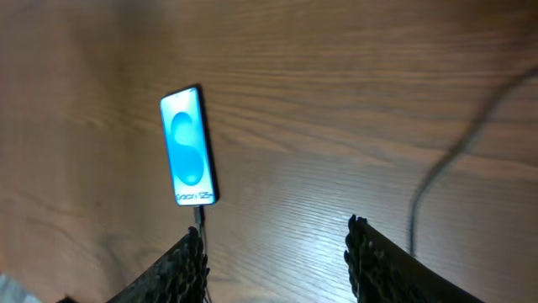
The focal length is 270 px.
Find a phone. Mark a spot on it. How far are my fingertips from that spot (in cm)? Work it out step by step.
Where the fingertips would meet: at (265, 250), depth ≈ 9.5 cm
Phone: at (181, 103), depth ≈ 36.7 cm
Forward = object depth - fingertip depth = 36.7 - 9.5 = 27.2 cm
Right of the fingertips ≈ -11.4 cm
Down from the fingertips ≈ -9.7 cm
Total distance = √(forward² + right² + down²) = √(27.2² + (-11.4)² + (-9.7)²) = 31.0 cm
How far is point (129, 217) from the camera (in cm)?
45.9
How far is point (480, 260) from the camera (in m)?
0.232
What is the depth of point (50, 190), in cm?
58.6
